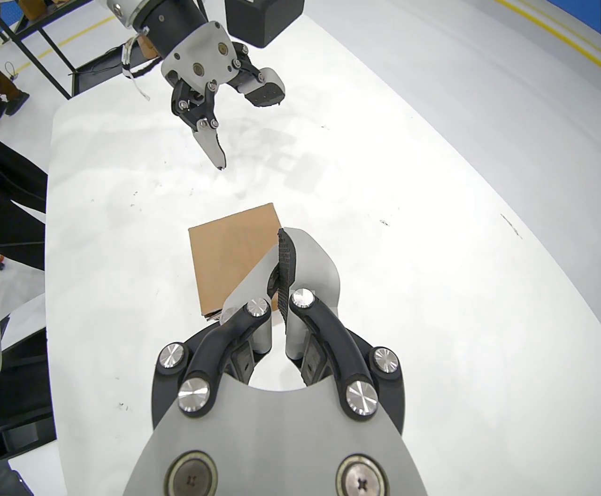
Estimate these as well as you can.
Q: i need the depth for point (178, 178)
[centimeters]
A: 33.8
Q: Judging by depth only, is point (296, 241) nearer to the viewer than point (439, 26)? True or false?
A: true
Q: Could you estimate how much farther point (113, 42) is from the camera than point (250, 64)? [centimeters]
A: 167.7
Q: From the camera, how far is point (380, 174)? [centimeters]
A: 29.6
